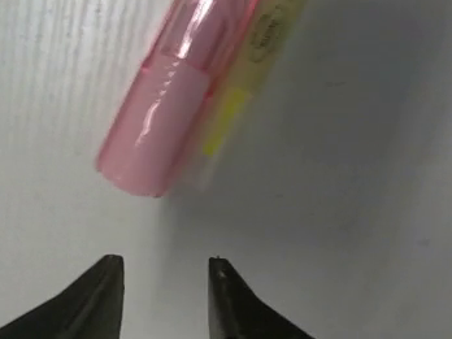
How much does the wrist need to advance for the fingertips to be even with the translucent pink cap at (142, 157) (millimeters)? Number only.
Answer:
40
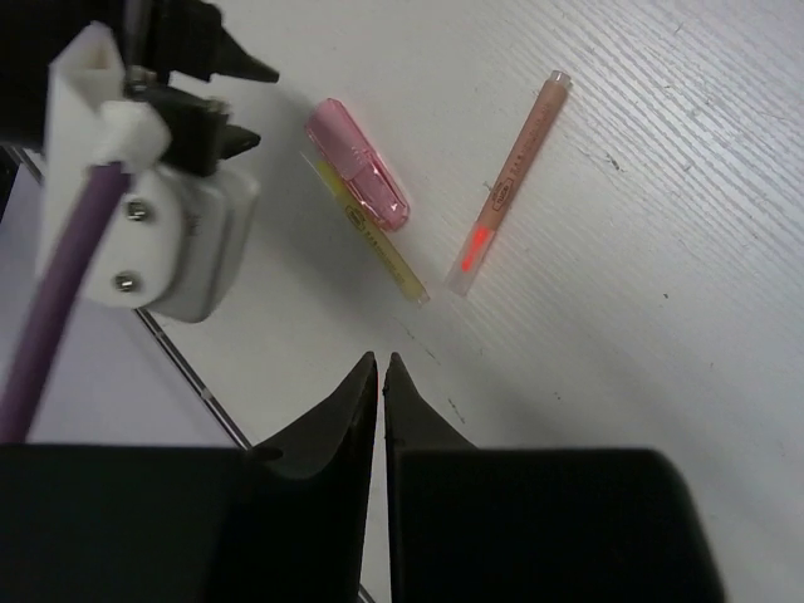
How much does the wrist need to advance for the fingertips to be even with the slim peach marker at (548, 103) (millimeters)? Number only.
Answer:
143
